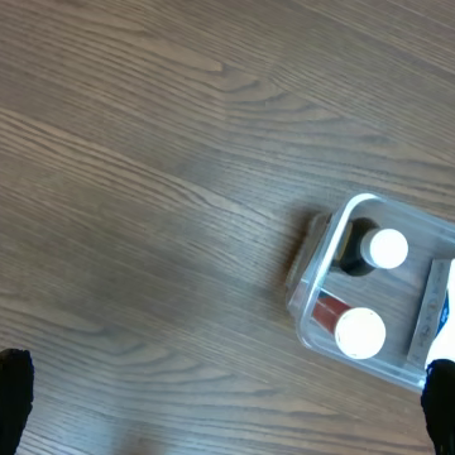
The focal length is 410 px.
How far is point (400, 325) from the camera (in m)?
0.425
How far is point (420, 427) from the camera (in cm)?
42.7
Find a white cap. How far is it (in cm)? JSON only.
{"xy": [360, 326], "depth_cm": 27.3}
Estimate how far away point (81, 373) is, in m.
0.393
